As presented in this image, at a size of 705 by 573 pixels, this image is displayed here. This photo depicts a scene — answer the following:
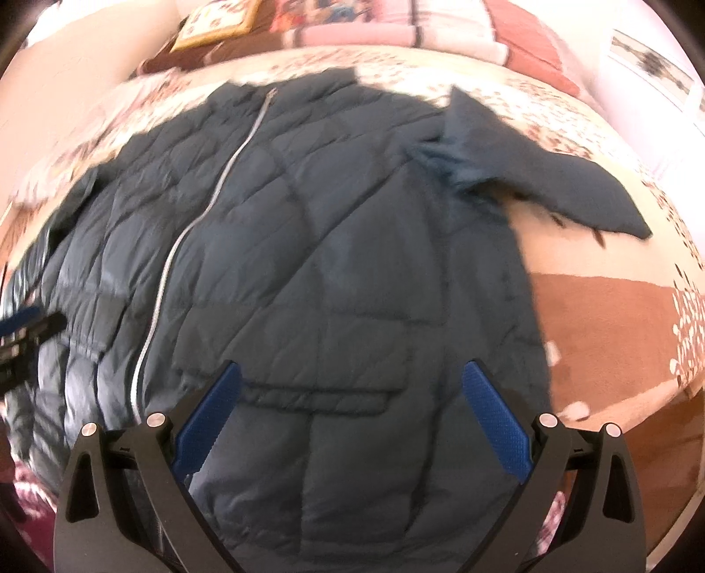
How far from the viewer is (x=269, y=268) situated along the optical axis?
0.592 feet

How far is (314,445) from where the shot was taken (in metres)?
0.137

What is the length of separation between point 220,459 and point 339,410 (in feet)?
0.268

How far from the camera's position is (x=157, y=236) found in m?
0.196

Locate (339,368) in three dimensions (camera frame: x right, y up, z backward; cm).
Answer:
(-0.6, -4.4, -15.2)

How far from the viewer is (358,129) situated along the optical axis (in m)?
0.282

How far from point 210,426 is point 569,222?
0.374m

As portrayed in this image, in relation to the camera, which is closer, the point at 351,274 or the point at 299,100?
the point at 351,274

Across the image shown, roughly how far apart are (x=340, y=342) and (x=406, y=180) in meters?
0.161

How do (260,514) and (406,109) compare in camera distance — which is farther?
(406,109)

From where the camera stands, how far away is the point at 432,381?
0.153m

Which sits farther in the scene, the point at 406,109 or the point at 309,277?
the point at 406,109

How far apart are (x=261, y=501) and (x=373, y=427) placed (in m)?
0.082

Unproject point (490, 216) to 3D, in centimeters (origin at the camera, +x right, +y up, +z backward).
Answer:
(12.5, 6.6, -21.8)

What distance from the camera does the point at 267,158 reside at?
0.870ft

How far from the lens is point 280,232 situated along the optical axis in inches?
7.73

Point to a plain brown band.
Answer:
[607, 318]

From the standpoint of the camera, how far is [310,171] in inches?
9.50
